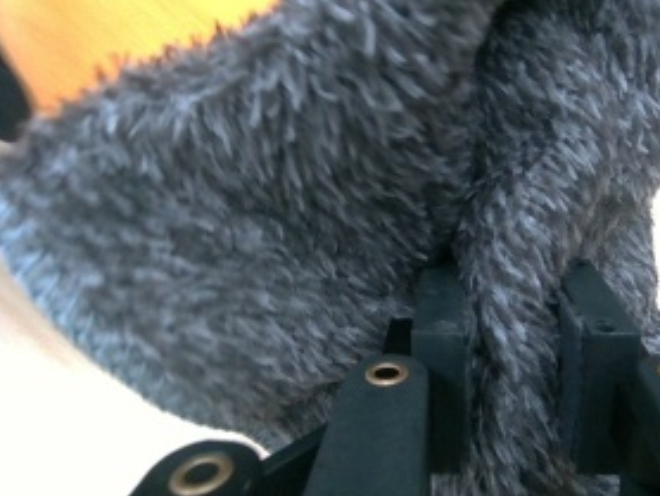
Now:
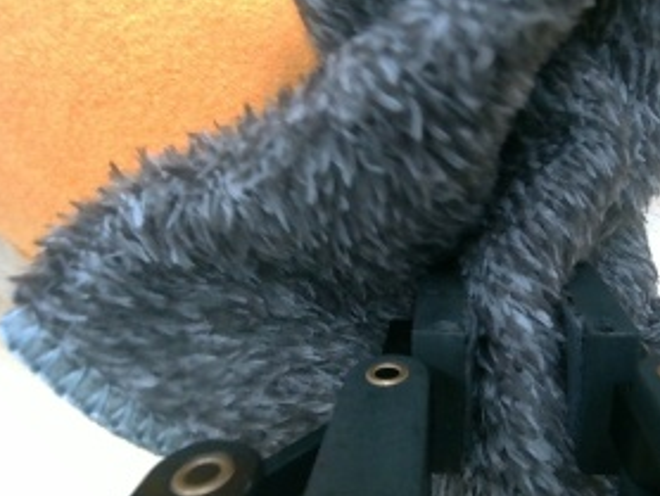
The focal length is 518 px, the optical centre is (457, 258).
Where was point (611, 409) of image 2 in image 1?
on the gripper
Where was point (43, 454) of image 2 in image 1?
[105, 472]
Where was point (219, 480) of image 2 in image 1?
on the gripper
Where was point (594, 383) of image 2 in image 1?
on the gripper
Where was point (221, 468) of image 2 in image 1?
on the gripper
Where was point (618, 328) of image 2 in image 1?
on the gripper
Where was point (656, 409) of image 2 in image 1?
on the gripper
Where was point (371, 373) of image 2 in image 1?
on the gripper
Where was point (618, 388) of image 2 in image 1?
on the gripper
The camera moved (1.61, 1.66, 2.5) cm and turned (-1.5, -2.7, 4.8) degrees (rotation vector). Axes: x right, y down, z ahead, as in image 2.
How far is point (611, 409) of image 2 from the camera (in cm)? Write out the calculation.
Match in image 1: it moves with the camera, so can't triangulate
Depth by eye ~ 7.7 cm
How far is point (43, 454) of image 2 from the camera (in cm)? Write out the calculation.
Match in image 1: (105, 472)
Lens distortion: small
Corrected for the turn = (105, 472) rotated by (1.5, 2.7, -4.8) degrees = (161, 477)
Parallax in x = 161 - 43 = 118 px
Pixels from centre = 161 - 457 = -296 px
Depth = (focal length * move right - pixels from centre * move ahead) / parallax = (518 * 1.61 - (-296) * 2.5) / 118 = (833.98 - (-740)) / 118 = 1573.98 / 118 = 13.3 cm
